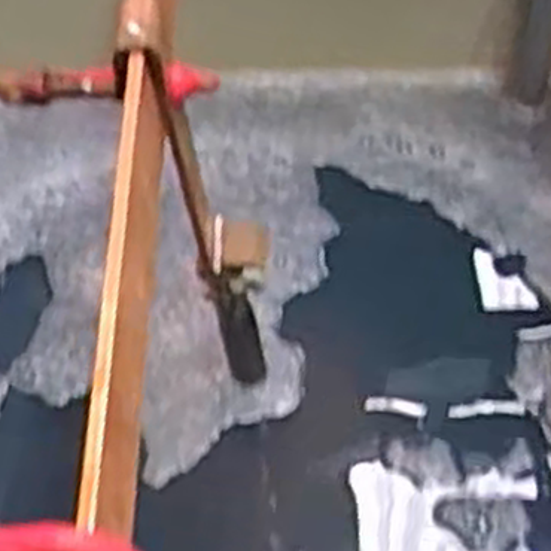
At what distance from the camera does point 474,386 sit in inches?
30.85

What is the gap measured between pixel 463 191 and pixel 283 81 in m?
0.17

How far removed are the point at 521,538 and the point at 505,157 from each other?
0.29 m

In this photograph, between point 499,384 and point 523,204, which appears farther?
point 523,204

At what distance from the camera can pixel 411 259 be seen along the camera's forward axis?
84.4 cm

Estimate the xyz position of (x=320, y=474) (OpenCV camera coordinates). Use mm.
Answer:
(29, 126, 760)

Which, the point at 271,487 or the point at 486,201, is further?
the point at 486,201

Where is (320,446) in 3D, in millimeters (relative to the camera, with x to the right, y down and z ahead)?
(29, 109, 770)

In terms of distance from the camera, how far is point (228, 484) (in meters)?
0.76

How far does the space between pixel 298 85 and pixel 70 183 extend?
0.20 m

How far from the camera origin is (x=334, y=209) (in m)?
0.87

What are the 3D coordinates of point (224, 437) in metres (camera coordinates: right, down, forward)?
(-0.033, 0.104, 0.775)

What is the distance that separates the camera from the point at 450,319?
820 millimetres

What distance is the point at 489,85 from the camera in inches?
36.21

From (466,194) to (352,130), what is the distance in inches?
4.03

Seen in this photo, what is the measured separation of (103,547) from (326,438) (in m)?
0.41

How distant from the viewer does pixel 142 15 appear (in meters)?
0.51

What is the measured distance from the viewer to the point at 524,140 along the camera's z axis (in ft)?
2.92

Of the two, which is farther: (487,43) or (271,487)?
(487,43)

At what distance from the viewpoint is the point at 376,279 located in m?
0.84

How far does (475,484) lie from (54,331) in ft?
1.00
